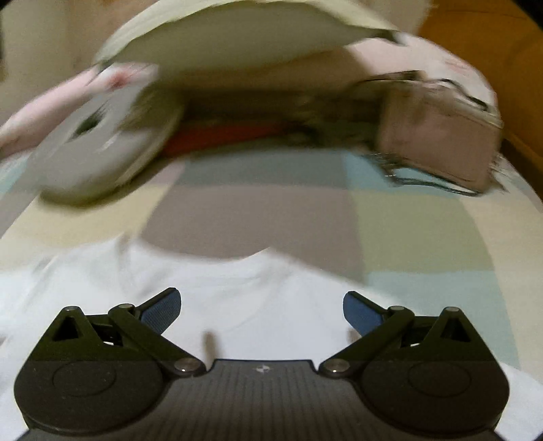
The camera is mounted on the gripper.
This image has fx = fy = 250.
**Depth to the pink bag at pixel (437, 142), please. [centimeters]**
28.9 centimeters

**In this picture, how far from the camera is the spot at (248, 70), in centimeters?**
38.8 centimeters

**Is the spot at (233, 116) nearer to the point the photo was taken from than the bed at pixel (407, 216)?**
No

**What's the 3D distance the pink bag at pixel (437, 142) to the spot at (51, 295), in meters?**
0.544 meters

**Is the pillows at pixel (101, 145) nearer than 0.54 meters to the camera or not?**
Yes

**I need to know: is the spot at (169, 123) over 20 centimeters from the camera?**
Yes

